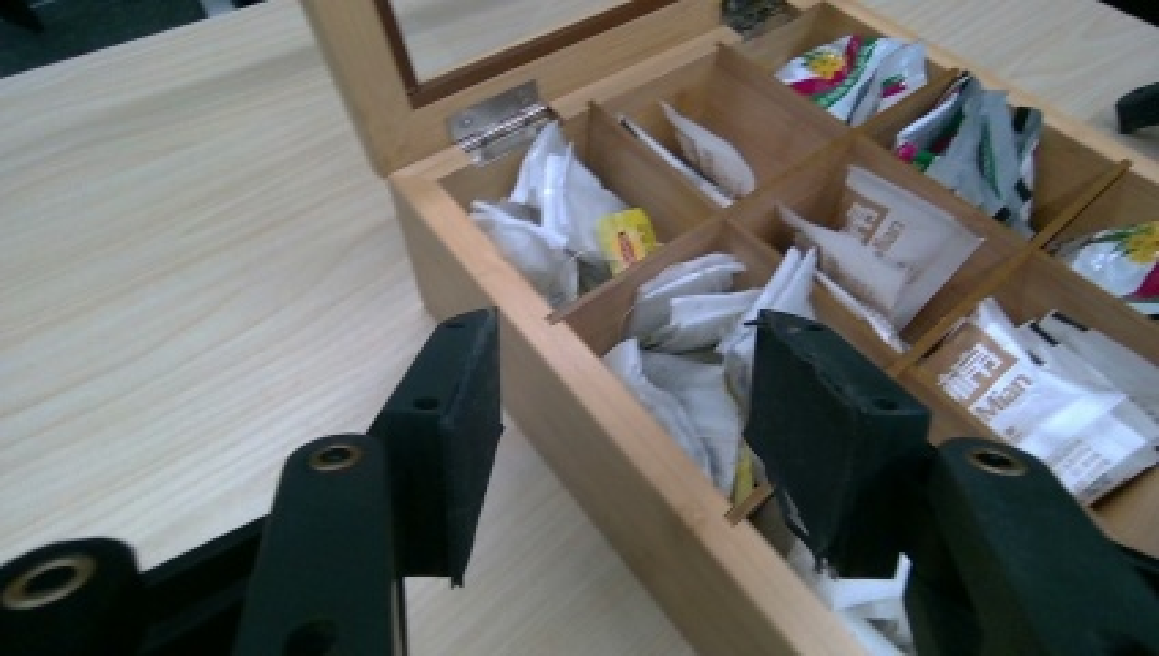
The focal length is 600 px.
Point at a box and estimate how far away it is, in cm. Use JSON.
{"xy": [717, 578], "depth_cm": 14.0}
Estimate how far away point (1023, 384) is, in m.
0.18
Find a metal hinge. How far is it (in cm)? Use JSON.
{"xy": [496, 124], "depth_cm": 21.5}
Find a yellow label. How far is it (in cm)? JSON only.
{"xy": [624, 233], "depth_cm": 20.3}
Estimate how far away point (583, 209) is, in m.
0.20
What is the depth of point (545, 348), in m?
0.16
